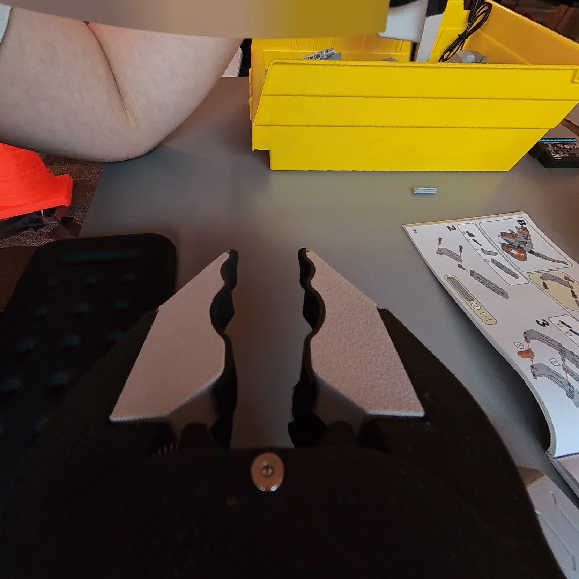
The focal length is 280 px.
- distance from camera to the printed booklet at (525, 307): 21 centimetres
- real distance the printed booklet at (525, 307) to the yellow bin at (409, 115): 18 centimetres
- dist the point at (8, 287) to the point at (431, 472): 40 centimetres
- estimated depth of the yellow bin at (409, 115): 25 centimetres
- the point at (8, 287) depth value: 28 centimetres
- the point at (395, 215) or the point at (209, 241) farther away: the point at (395, 215)
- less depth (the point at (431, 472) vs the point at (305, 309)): the point at (431, 472)
